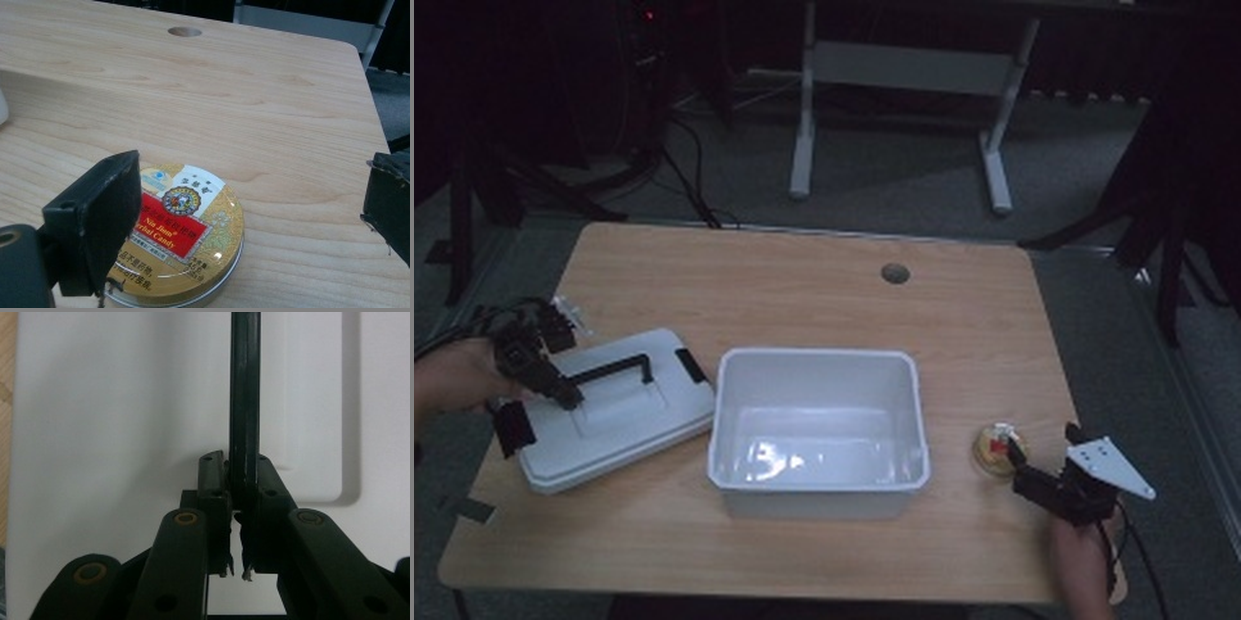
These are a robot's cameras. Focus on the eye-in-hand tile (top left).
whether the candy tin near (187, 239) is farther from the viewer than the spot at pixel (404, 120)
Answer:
no
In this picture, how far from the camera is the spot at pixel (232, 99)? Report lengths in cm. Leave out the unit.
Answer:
26.0
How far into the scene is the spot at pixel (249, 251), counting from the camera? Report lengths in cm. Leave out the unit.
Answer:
14.1
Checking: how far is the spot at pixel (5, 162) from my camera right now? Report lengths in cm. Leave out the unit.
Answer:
18.3
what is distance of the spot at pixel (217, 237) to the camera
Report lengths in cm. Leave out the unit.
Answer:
11.9
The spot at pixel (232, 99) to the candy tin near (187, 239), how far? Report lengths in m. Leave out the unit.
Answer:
0.169
